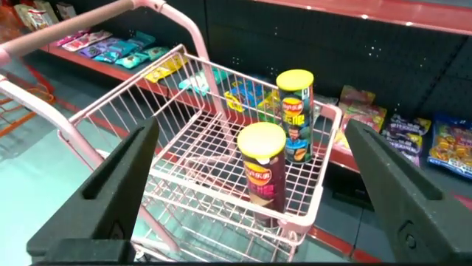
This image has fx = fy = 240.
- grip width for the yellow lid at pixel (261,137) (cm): 6.7
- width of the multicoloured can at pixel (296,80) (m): 0.062
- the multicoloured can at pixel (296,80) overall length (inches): 8.1
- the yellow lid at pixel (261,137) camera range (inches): 13.3
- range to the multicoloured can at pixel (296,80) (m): 0.456
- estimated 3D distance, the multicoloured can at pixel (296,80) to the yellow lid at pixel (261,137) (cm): 17.8
